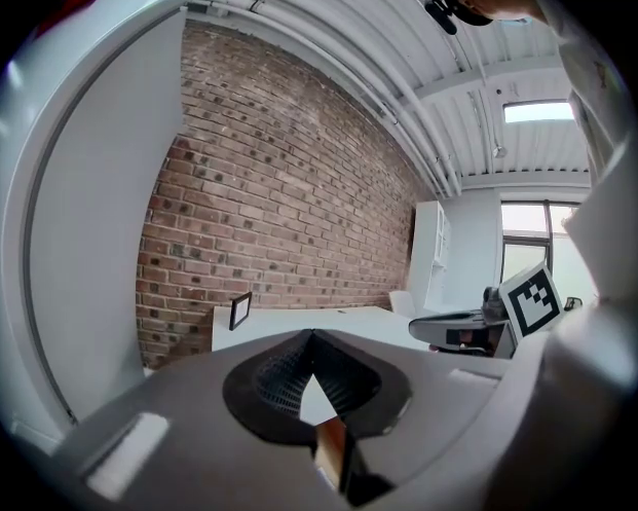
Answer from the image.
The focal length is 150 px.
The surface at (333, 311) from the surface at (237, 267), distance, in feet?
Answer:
~2.1 feet
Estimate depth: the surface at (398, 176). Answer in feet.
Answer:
~5.0 feet
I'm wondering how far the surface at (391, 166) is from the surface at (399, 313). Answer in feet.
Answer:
~4.8 feet
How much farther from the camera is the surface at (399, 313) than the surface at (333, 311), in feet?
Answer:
~0.8 feet
